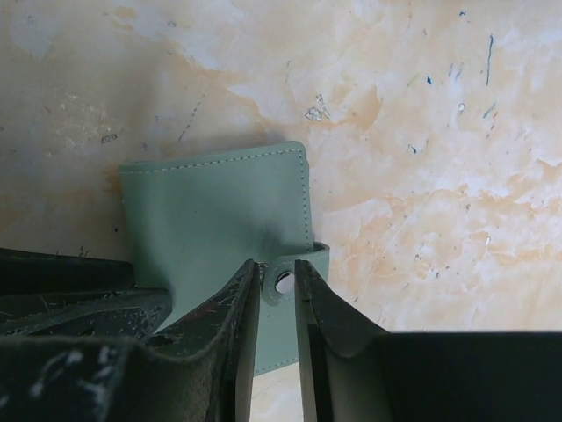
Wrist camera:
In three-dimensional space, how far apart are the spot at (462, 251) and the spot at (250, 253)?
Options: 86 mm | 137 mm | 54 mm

137 mm

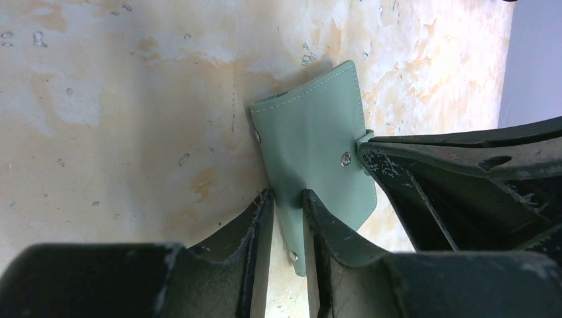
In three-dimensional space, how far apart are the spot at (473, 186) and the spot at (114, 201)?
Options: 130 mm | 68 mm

130 mm

